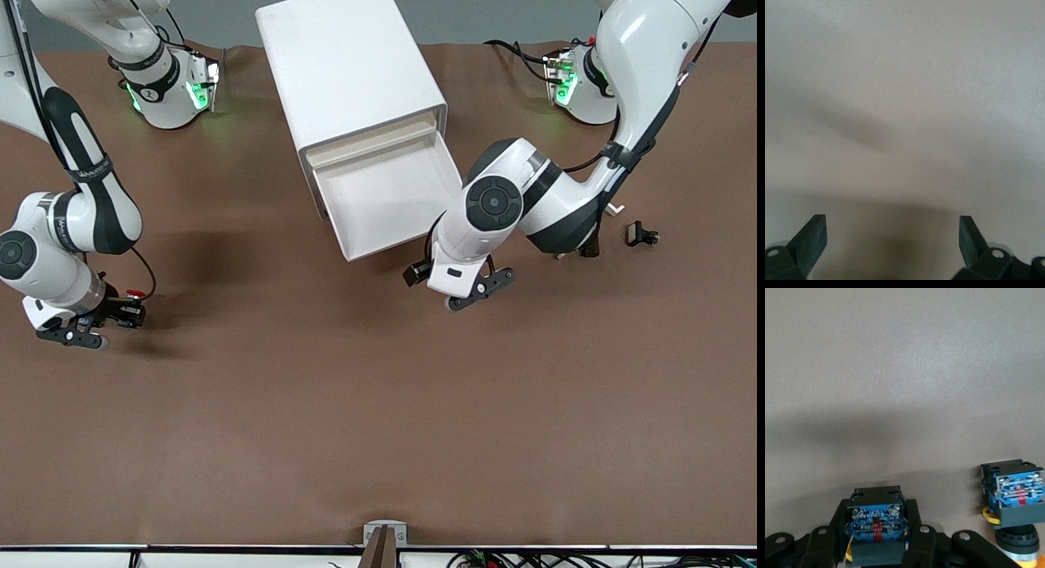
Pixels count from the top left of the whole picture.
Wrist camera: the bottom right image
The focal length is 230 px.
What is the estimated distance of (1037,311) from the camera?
167 mm

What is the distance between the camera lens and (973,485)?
0.182m

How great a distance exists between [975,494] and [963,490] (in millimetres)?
10

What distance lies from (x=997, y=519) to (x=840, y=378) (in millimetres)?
151

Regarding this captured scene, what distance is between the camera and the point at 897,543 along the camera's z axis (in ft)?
0.441

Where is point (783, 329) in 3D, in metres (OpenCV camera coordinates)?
(-0.088, -0.072, 0.158)

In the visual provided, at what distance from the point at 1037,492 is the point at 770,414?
199 mm

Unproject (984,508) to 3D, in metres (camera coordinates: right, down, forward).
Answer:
(0.064, 0.065, 0.185)

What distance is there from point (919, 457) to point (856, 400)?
0.213 ft

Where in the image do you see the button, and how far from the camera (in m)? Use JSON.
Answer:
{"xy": [876, 524], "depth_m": 0.134}

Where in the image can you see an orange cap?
(1042,561)

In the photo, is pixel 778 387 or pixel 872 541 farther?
pixel 778 387

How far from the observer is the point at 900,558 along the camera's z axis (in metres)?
0.132

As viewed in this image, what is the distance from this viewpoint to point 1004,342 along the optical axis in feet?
0.554

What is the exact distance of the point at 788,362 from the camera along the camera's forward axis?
0.161m

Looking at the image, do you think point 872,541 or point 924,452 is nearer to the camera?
point 872,541

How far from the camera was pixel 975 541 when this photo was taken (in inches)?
4.13

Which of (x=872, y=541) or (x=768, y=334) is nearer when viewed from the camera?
(x=872, y=541)

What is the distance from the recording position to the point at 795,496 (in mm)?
175
